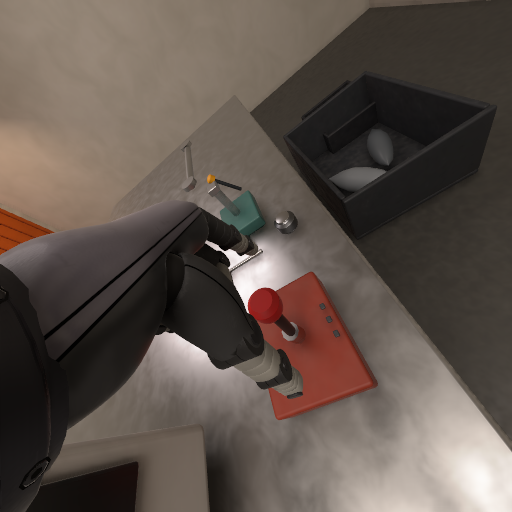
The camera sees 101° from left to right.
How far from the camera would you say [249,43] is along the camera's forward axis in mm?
2665

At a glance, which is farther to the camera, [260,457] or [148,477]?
[260,457]

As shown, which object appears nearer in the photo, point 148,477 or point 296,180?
point 148,477

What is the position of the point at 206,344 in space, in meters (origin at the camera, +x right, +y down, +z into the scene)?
(-0.020, 0.035, 0.083)

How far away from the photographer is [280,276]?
487mm

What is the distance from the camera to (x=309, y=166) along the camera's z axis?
1344mm

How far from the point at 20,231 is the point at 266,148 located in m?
4.396

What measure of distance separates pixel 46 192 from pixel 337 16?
4.864 metres

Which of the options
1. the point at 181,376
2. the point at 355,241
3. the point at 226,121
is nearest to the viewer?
the point at 181,376

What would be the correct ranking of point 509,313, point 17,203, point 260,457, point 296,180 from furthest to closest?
point 17,203 > point 509,313 > point 296,180 > point 260,457

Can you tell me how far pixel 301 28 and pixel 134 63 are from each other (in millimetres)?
2138

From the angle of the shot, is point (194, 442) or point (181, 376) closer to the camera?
point (194, 442)

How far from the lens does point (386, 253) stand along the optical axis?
1.203 metres

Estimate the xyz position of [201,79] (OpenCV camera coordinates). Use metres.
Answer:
(-0.727, -2.356, 2.802)

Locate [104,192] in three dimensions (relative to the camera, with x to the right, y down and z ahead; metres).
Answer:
(-2.557, -1.072, 3.543)

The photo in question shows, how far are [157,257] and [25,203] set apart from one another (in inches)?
196.84

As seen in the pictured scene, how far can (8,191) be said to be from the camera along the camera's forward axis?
3.186m

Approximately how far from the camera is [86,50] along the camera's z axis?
7.799ft

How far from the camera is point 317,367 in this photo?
30.6cm

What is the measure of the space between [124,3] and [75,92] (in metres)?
1.129

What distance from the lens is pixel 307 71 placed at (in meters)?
2.813

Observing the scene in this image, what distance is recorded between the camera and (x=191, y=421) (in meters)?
0.439

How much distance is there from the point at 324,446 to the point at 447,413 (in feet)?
0.549
